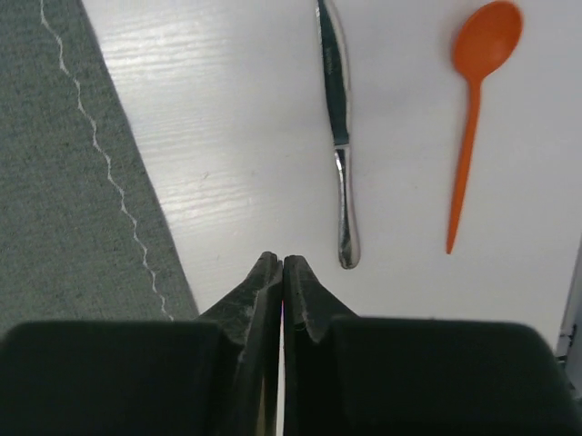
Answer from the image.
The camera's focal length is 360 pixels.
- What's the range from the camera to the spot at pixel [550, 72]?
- Approximately 0.240 m.
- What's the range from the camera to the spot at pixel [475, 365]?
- Approximately 0.031 m.
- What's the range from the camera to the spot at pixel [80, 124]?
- Approximately 0.214 m.
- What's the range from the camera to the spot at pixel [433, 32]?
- Approximately 0.220 m.
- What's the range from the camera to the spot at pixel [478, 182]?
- Approximately 0.267 m.
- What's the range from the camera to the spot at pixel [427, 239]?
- Approximately 0.282 m.
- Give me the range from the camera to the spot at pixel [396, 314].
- Approximately 0.310 m.
